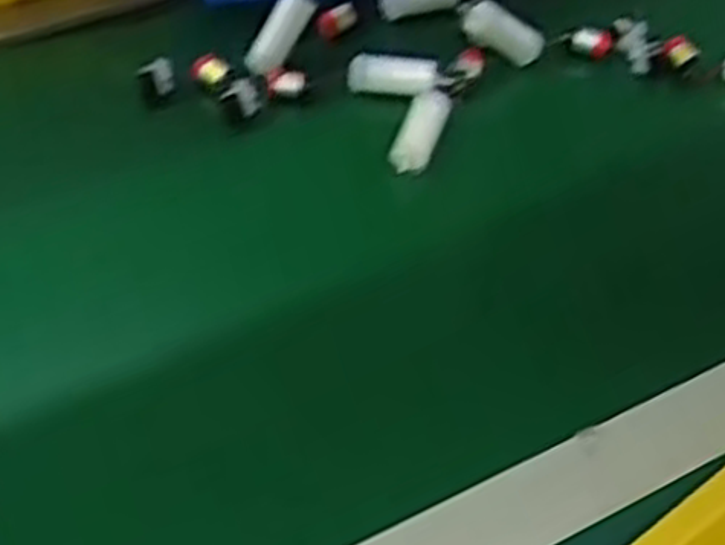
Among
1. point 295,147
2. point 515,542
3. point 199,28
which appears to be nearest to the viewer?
point 515,542

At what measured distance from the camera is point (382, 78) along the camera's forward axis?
0.700 meters

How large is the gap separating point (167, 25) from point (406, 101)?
0.168 metres

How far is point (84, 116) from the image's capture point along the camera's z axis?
68.2cm

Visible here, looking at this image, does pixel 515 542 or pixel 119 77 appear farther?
pixel 119 77

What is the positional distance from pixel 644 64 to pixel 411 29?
14.9cm

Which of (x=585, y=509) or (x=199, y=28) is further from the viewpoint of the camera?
(x=199, y=28)

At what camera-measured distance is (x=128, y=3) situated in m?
0.751

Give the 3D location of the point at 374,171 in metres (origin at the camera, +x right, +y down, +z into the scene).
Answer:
(0.007, -0.057, 0.658)

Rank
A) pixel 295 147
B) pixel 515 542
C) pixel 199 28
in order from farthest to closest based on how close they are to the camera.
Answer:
pixel 199 28 > pixel 295 147 > pixel 515 542

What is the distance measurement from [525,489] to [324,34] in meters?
0.353

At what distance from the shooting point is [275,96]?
2.315 feet

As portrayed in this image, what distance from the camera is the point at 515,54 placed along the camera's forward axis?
2.386 ft

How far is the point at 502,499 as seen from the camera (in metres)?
0.515

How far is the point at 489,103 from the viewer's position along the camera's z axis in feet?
2.376

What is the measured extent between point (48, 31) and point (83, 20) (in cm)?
2.3

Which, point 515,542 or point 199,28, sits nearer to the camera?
point 515,542

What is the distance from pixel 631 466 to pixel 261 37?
0.346 meters

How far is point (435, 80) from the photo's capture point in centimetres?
70.1

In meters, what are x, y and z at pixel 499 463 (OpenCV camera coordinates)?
(0.065, 0.090, 0.538)

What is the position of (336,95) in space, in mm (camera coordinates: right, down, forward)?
(-16, -107, 703)

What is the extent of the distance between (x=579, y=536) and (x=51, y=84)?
41.4cm

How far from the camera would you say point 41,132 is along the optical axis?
67.2cm
